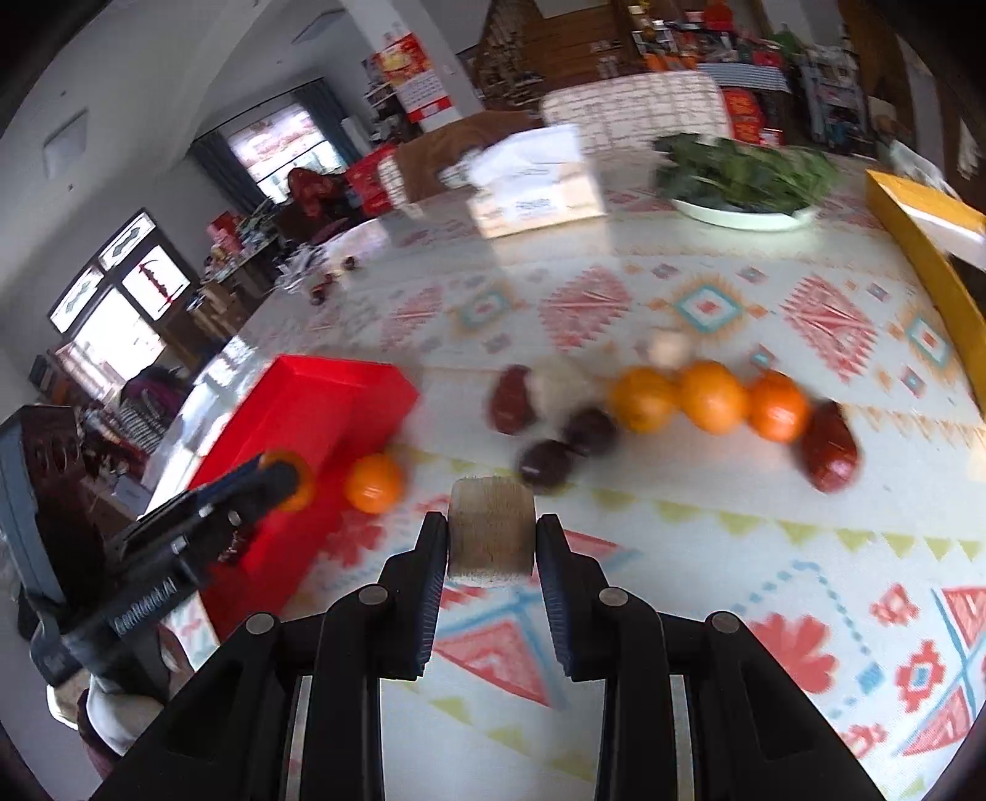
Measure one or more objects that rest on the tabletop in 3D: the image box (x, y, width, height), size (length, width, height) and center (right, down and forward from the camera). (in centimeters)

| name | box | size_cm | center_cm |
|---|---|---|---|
| dark purple round fruit | [562, 407, 57, 50] | [2.4, 1.7, 2.6] | [4.9, 2.0, 18.0] |
| dark purple round fruit | [487, 365, 49, 69] | [3.6, 2.4, 2.5] | [1.2, 0.3, 21.8] |

